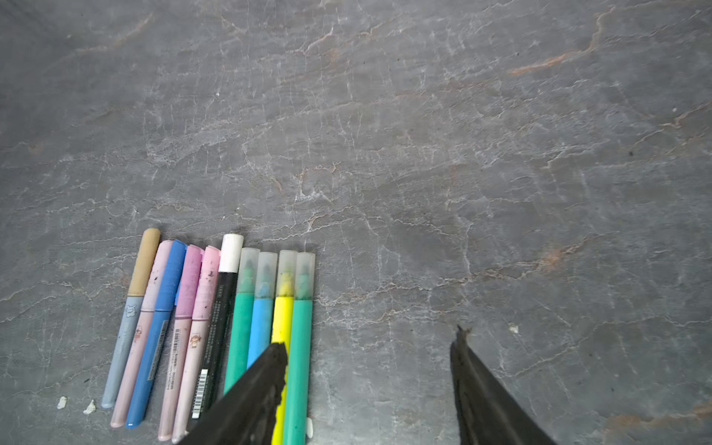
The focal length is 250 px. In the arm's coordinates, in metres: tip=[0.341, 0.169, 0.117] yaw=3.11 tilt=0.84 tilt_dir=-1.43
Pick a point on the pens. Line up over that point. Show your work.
Pens: pixel (215, 327)
Going straight down, the gripper lands at: (388, 335)
Gap right in the image ~ -0.137 m
Gap up in the image ~ 0.005 m
Image right, in the arm's axes = (cos(yaw), sin(yaw)) = (cos(3.11), sin(3.11)) = (-1.000, 0.032)
Image up, in the arm's axes = (-sin(yaw), cos(yaw)) = (-0.032, -1.000)
Move = gap right * image right + gap up * image up = -0.137 * (-1.000, 0.032) + 0.005 * (-0.032, -1.000) = (0.137, -0.009) m
New position = tip + move = (0.341, 0.169) + (0.137, -0.009) = (0.478, 0.160) m
Length of the move = sqrt(0.137**2 + (-0.009)**2) = 0.137 m
Already lined up (within 0.02 m)? 0.137 >= 0.02, so no
